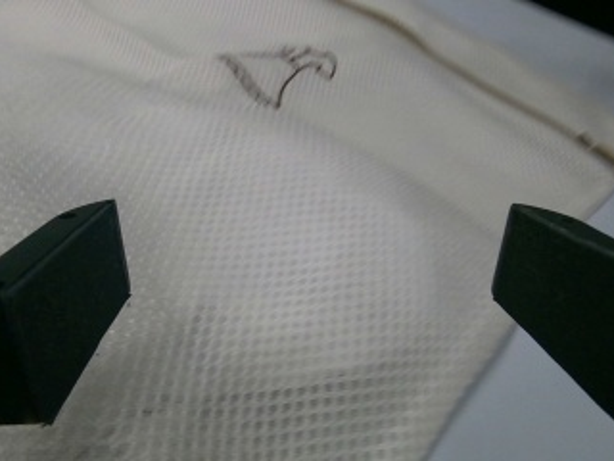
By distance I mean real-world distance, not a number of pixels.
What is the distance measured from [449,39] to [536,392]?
268mm

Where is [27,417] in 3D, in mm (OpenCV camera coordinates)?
(-43, 29, 61)

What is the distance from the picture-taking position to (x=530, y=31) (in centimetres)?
37.2

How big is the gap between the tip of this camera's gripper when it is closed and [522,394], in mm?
103

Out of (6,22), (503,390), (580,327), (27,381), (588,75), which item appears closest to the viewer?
(27,381)

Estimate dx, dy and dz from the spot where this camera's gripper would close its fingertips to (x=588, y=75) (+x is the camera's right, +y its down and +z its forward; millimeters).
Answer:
(215, -127, 223)

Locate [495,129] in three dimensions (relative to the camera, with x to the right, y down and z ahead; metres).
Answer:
(0.117, -0.063, 0.265)

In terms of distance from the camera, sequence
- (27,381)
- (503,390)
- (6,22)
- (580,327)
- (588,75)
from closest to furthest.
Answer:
(27,381)
(580,327)
(503,390)
(6,22)
(588,75)

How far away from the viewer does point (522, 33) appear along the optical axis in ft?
1.203

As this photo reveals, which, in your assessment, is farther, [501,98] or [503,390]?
[501,98]

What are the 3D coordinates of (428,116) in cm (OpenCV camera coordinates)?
(7.5, -7.1, 26.1)

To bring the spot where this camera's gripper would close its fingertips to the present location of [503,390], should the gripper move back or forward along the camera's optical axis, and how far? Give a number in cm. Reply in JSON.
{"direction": "forward", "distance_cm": 4.3}

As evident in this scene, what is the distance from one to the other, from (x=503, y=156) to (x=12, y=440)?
0.259m

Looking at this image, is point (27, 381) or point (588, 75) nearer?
point (27, 381)

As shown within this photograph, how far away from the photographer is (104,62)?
23.0cm

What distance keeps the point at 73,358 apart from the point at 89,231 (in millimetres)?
23

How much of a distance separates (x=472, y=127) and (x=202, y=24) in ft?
0.613

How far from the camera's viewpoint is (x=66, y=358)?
6.8cm

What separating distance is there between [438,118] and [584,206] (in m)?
0.094

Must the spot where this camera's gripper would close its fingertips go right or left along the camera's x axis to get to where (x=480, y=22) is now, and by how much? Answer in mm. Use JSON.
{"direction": "right", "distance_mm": 144}

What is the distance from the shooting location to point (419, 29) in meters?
0.326

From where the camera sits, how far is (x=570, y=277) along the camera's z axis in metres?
0.083

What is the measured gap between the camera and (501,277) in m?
0.099

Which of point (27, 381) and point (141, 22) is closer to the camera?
point (27, 381)

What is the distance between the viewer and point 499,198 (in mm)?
226

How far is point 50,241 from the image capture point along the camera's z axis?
0.067m
